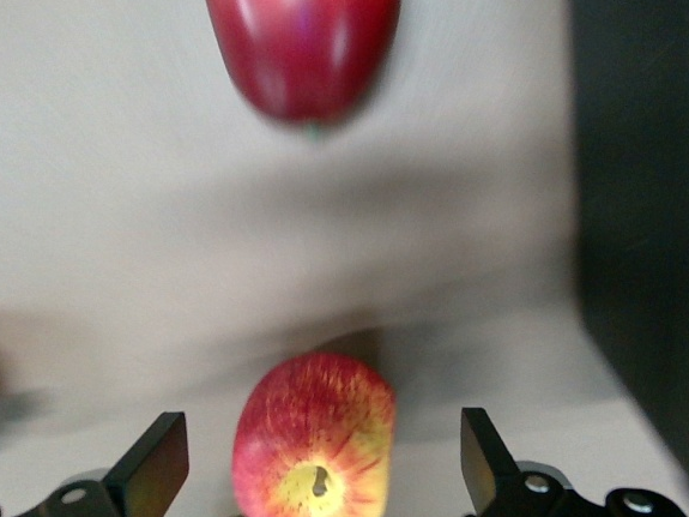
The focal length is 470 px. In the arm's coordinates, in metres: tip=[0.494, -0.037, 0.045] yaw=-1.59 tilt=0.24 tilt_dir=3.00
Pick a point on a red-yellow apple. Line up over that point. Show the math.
Red-yellow apple: pixel (313, 437)
Where the gripper would land: (331, 388)
Offset right in the image: about -0.006 m
Offset up in the image: about -0.011 m
Image right, in the arm's axes = (cos(yaw), sin(yaw)) = (cos(-1.59), sin(-1.59)) = (-0.019, -1.000)
Image up, in the arm's axes = (-sin(yaw), cos(yaw)) = (1.000, -0.019)
Move = offset right * image right + offset up * image up = -0.006 * (-0.019, -1.000) + (-0.011) * (1.000, -0.019) = (-0.011, 0.006) m
Goal = tip + move = (0.494, -0.037) + (-0.011, 0.006) = (0.483, -0.031) m
Distance to move = sqrt((-0.011)^2 + 0.006^2) = 0.013 m
Lined up before moving (within 0.02 m)? 0.013 < 0.02, so yes
